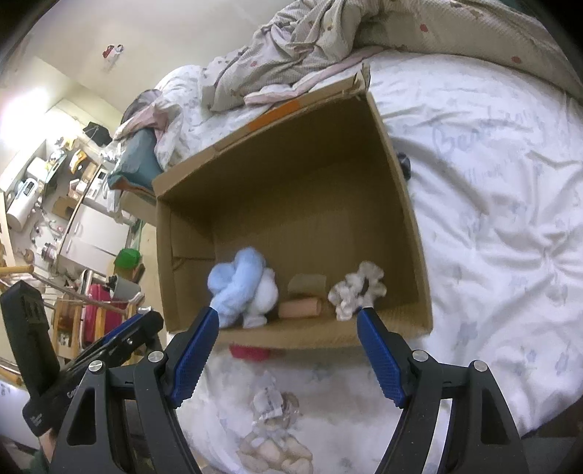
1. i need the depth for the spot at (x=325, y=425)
7.0 inches
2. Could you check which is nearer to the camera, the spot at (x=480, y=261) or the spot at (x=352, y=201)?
The spot at (x=480, y=261)
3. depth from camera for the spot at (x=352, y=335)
6.0 inches
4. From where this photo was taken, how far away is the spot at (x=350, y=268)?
9.4 inches
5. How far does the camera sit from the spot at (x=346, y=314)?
8.0 inches
